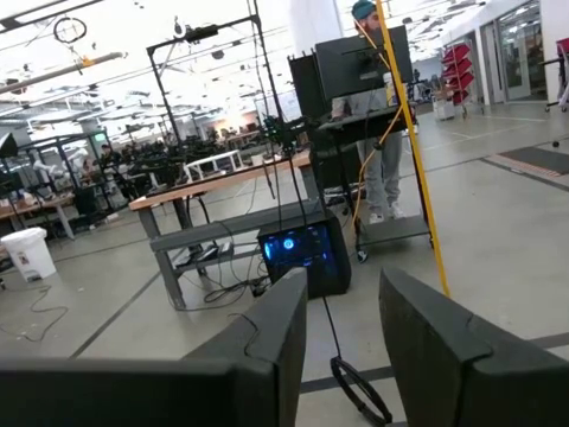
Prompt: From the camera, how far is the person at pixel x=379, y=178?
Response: The depth is 2.99 metres.

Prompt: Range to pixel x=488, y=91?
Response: Approximately 6.13 metres.

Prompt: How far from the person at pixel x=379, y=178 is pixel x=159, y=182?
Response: It's about 1.65 metres.

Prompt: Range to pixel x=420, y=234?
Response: 2.57 metres or so.

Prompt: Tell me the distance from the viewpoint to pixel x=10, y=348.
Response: The camera is 2.84 metres from pixel x=10, y=348.

